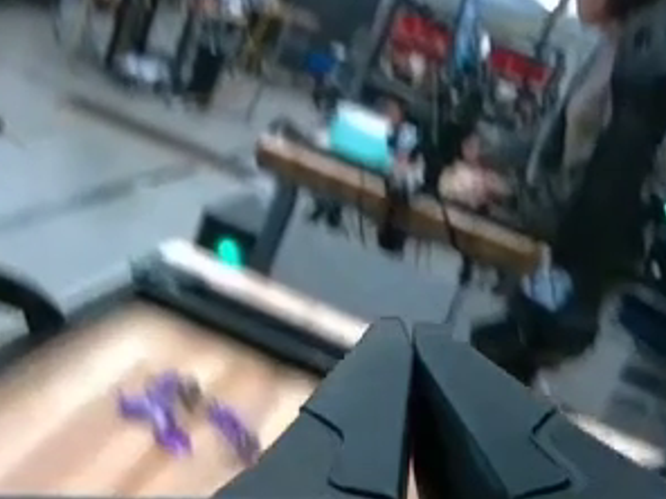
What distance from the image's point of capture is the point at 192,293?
2.491 feet

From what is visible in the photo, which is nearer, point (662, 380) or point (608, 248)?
point (608, 248)

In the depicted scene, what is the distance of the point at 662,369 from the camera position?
9.223 ft

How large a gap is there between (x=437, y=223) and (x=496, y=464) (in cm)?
165.8

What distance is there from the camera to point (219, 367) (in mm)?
666

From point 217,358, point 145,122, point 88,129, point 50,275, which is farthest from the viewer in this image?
point 145,122

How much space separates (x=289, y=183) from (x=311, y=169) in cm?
7.3

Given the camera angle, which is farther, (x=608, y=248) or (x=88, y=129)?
(x=88, y=129)

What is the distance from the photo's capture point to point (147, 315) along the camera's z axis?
0.71m

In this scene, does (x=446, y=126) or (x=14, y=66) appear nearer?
(x=446, y=126)

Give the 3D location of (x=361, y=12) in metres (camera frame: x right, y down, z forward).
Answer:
(0.211, -1.761, 5.354)

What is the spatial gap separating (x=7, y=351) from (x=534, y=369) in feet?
1.45

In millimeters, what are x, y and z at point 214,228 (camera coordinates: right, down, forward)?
(-368, -68, 2293)

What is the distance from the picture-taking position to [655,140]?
0.60 meters

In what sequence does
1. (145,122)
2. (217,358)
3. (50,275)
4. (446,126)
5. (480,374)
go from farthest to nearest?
(145,122) → (50,275) → (446,126) → (217,358) → (480,374)

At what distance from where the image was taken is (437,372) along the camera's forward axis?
8.4 cm

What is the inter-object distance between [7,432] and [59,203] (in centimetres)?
298.8

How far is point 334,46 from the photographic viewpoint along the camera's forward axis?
5444mm

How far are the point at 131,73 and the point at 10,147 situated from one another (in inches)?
88.05

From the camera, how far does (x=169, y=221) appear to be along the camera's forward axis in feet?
11.60

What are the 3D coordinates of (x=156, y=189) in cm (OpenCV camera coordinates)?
(-93.8, -31.9, 389.7)

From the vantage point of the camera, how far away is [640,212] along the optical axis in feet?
2.05

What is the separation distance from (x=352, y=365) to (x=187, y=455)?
47.9 centimetres
